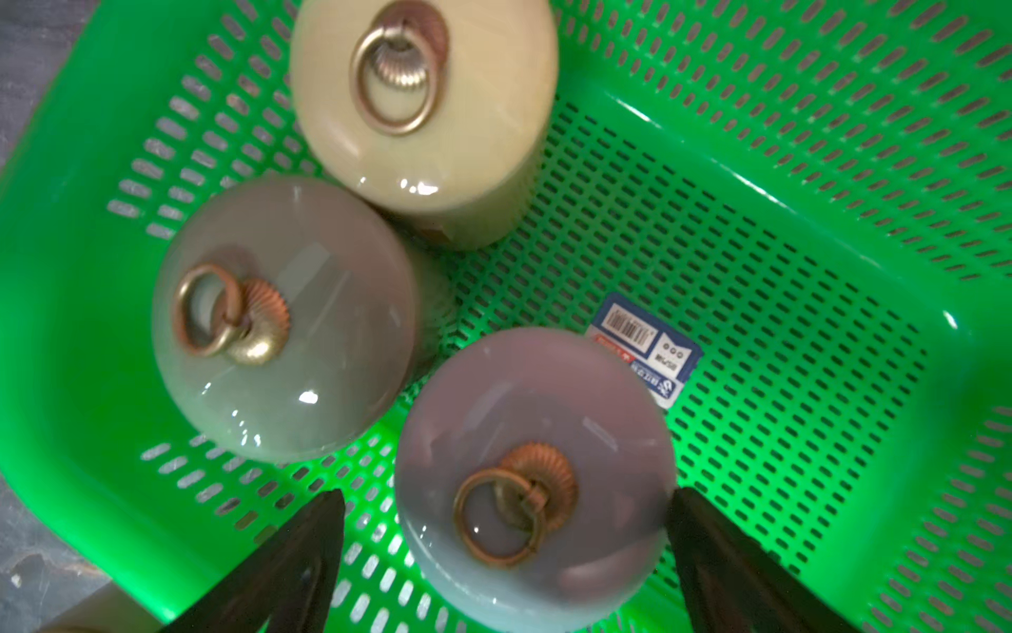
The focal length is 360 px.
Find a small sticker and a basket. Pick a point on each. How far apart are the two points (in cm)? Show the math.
Small sticker: pixel (659, 352), depth ≈ 18.3 cm
Basket: pixel (775, 185), depth ≈ 17.4 cm
Gap across the image ≈ 9.4 cm
Depth gap = 18.3 − 17.4 = 0.9 cm
Distance = √(gap across the image² + depth gap²) = √(9.4² + 0.9²) = 9.4 cm
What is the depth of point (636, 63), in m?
0.165
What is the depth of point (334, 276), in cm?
10.3
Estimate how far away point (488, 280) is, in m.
0.188
